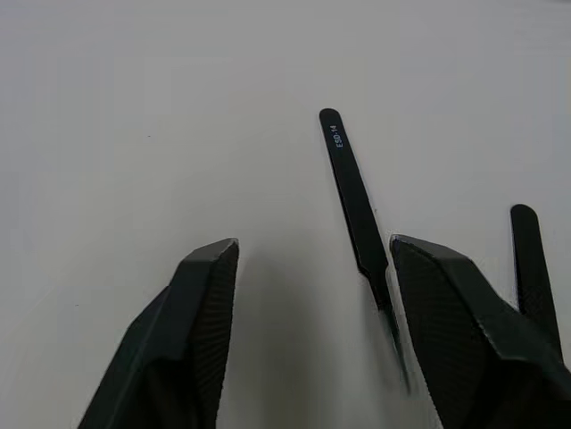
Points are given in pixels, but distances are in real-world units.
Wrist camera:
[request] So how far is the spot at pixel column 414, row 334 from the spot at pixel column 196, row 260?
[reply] 53 millimeters
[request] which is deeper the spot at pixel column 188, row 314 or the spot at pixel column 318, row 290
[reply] The spot at pixel column 318, row 290
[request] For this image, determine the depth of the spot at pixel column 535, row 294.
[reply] 111 millimeters
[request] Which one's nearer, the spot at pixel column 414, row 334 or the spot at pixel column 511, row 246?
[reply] The spot at pixel column 414, row 334
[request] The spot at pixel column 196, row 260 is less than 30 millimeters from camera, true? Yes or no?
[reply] No
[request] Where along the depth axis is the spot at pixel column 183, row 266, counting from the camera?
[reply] 71 millimeters
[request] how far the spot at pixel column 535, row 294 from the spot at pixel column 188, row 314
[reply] 109 millimeters
